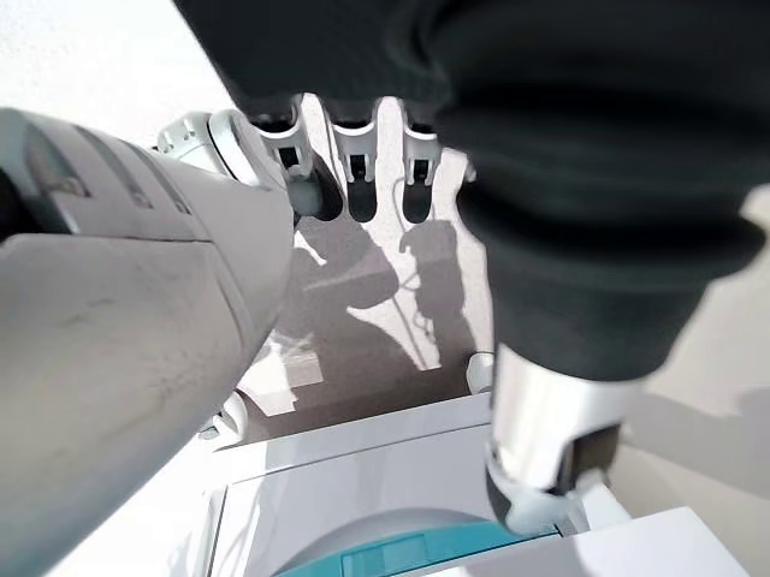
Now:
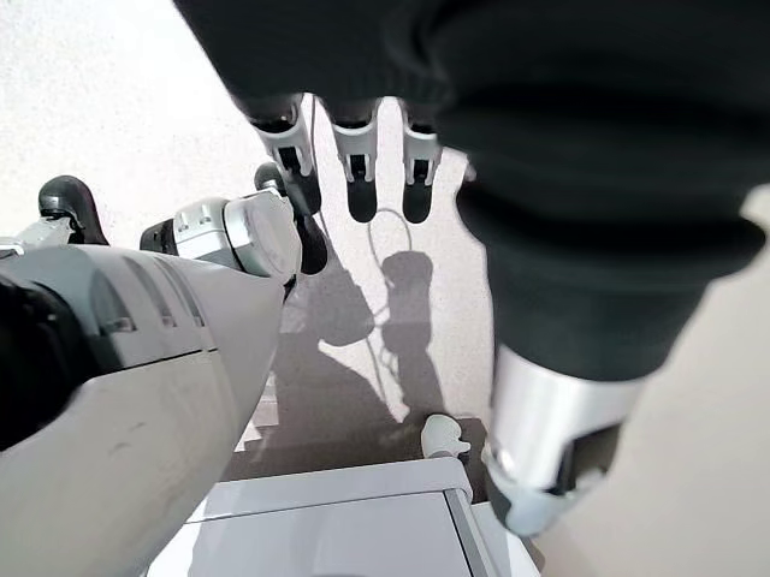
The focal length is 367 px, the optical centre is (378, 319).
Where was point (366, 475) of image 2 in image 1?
[416, 416]
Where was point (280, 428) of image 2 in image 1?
[326, 384]
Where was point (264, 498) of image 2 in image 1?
[320, 447]
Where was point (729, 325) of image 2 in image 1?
out of view
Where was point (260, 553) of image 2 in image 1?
[325, 496]
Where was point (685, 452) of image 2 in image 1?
[762, 342]
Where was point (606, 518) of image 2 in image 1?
[674, 429]
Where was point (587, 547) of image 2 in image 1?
[655, 462]
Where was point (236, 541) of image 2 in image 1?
[300, 488]
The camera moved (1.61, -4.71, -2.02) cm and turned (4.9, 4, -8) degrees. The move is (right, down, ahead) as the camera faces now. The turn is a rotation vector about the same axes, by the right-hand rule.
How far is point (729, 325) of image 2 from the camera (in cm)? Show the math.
In image 1: out of view, so can't triangulate
Depth ≈ 45.0 cm
